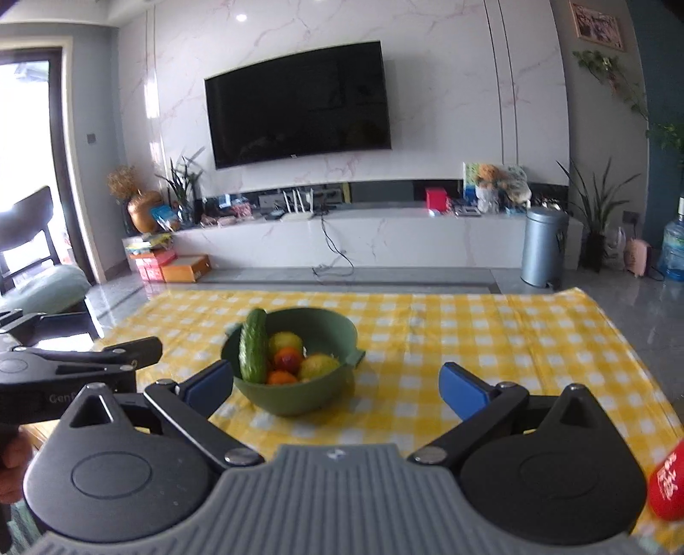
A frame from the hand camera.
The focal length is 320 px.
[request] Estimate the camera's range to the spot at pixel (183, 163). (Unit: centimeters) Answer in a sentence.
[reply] The camera is separated from the spot at pixel (183, 163) by 211.3 centimeters.
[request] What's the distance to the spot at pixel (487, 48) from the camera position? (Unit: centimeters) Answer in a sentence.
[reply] The spot at pixel (487, 48) has a depth from the camera of 137.9 centimeters.
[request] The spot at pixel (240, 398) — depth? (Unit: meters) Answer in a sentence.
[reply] Seen from the camera, the spot at pixel (240, 398) lies at a depth of 0.447 meters.
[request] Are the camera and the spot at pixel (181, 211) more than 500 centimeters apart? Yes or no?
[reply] no
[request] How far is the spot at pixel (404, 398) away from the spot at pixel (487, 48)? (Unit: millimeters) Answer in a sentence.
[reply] The Euclidean distance from the spot at pixel (404, 398) to the spot at pixel (487, 48) measures 2047 millimeters.
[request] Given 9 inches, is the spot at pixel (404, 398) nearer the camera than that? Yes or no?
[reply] no
